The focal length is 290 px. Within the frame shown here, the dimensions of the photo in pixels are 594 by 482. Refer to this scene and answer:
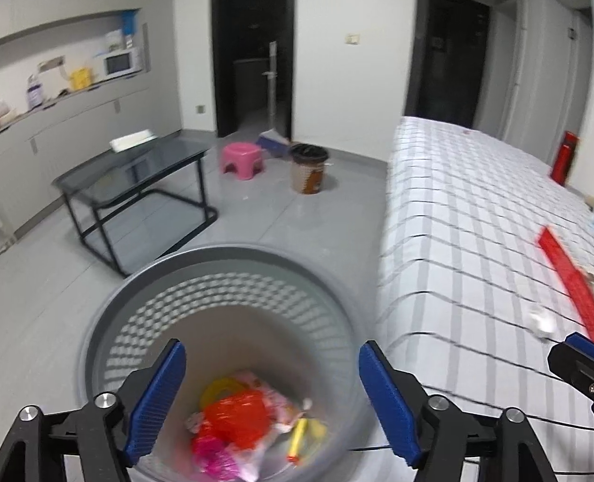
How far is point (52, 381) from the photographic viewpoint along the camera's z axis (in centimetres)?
73.5

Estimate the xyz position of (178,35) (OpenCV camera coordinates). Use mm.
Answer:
(-1107, -2097, 2165)

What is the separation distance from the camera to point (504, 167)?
616 millimetres

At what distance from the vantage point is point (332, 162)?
2331 millimetres

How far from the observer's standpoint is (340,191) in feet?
6.420

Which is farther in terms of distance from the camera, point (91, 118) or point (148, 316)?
point (91, 118)

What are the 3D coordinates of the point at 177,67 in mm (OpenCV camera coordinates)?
(-1163, -1814, 2402)

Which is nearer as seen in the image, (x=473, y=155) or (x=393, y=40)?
(x=473, y=155)

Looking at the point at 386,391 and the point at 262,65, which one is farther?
the point at 262,65

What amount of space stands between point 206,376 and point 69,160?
222.8 centimetres

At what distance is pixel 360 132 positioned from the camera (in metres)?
2.289

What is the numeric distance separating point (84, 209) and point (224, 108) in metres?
1.677

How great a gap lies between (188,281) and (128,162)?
4.113ft

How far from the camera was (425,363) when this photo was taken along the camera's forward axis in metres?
0.189

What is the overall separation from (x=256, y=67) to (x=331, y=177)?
185.5cm

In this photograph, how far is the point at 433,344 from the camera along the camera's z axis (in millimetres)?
203

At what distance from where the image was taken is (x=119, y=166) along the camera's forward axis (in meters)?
1.219

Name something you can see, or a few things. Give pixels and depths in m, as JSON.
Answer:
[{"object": "grey perforated plastic basket", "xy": [221, 264], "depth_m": 0.324}]
